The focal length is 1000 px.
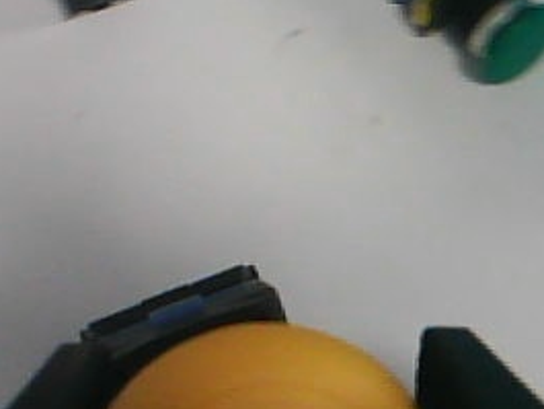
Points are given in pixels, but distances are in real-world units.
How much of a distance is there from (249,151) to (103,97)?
0.07m

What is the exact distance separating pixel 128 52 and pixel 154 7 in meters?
0.02

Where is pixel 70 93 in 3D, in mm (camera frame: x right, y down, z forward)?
(-82, -45, 407)

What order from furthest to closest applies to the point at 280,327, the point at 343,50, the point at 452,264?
1. the point at 343,50
2. the point at 452,264
3. the point at 280,327

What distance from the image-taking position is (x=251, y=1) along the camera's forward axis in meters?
0.42

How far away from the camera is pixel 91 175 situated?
0.39 meters

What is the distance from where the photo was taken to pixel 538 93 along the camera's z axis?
15.31 inches

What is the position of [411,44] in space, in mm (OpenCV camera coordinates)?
(56, -65, 402)

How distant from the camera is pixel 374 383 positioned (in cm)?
9.9

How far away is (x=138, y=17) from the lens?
41.9 cm

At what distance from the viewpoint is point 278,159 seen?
38.8cm

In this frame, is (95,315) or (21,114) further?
(21,114)

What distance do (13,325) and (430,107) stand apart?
17.7 cm

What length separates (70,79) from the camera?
410 millimetres

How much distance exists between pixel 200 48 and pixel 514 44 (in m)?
0.13

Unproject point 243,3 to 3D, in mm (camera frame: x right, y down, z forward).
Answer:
(-12, -84, 418)

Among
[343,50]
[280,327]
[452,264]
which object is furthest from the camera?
[343,50]

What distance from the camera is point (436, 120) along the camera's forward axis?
0.39 meters

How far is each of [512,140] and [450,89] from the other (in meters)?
0.03

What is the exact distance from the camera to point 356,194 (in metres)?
0.38

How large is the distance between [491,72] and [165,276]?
0.14m

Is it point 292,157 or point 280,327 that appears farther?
point 292,157
